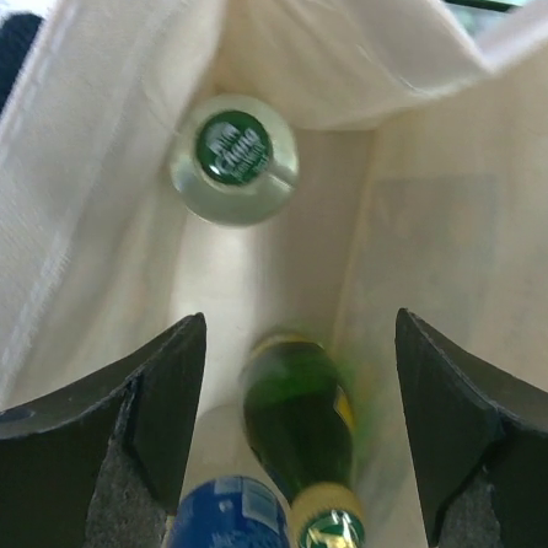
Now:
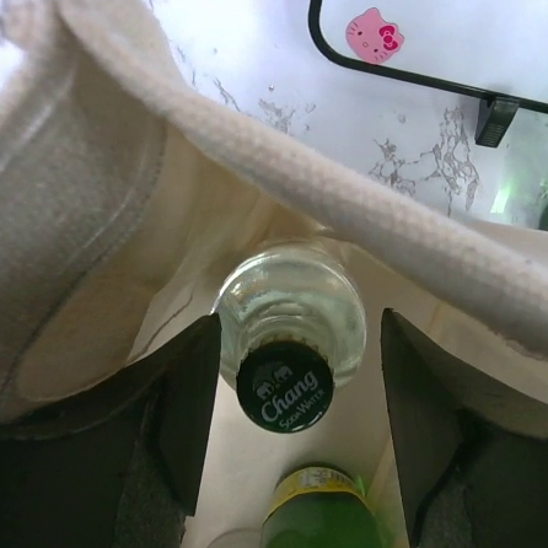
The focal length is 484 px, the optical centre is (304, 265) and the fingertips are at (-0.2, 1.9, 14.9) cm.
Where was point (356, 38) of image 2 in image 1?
out of view
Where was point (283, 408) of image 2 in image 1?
[234, 161]
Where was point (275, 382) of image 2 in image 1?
[223, 139]
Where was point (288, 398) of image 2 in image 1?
[234, 150]
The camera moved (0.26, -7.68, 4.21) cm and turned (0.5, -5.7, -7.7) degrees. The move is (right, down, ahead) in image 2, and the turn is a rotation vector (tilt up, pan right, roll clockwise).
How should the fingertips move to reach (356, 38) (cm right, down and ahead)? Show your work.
In image 1: out of view, so can't triangulate
Depth by eye: about 24.8 cm
Right of the camera: about 2.7 cm
Down from the camera: about -11.8 cm
Offset = (right, down, depth) - fingertips = (2.7, -11.8, 24.8) - (-0.2, 1.9, 14.9) = (2.9, -13.7, 9.9) cm
Would closing now pinch that exact spot? no
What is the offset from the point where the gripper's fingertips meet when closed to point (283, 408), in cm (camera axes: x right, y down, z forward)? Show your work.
In image 1: (234, 161)
Lens distortion: small
Without the rotation = (234, 161) rotated by (-0.5, 5.7, 7.7) degrees = (297, 161)
Disparity in y = 161 - 408 = -247 px
Pixels from centre = 161 - 265 = -104 px
Depth = (focal length * move down - pixels from centre * move ahead) / disparity = (484 * (-7.68) - (-104) * 4.21) / (-247) = (-3717.12 - (-437.84)) / (-247) = -3279.28 / (-247) = 13.3 cm
Right of the camera = (x - centre x) * depth / focal length = (283 - 304) * 13.3 / 484 = -0.6 cm
Down from the camera = (y - centre y) * depth / focal length = (408 - 265) * 13.3 / 484 = 3.9 cm
Offset = (right, down, depth) - fingertips = (-0.6, 3.9, 13.3) - (-0.2, 1.9, 14.9) = (-0.4, 2.0, -1.6) cm
Would closing now pinch that exact spot? maybe
